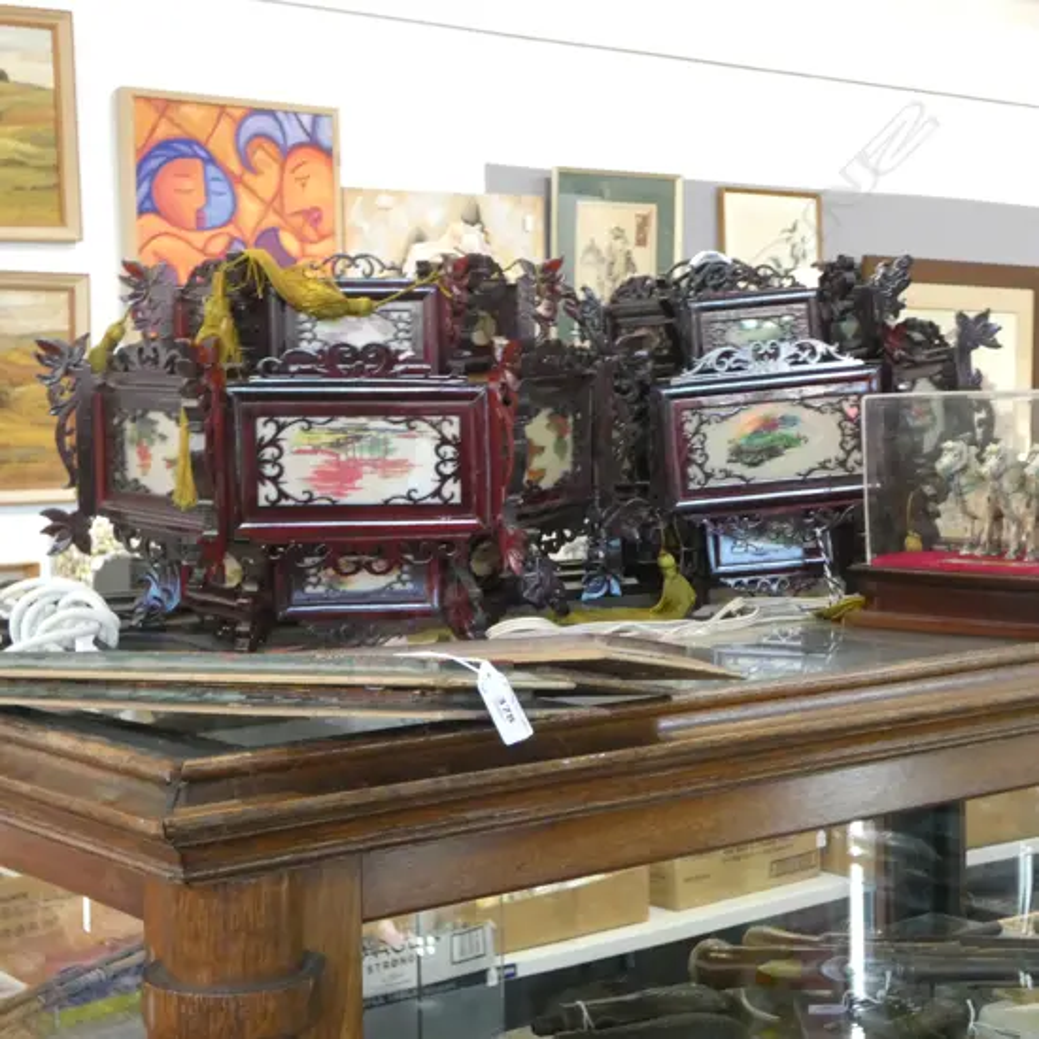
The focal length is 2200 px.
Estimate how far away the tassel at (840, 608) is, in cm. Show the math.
Edges: (817, 619), (862, 597)
Actual size ≈ 3.7 cm
Size in the image = √((862 - 817)² + (619 - 597)²) = 50 px
Depth = focal length · actual size / size in the image = 2200 · 3.7 / 50 = 162.8 cm
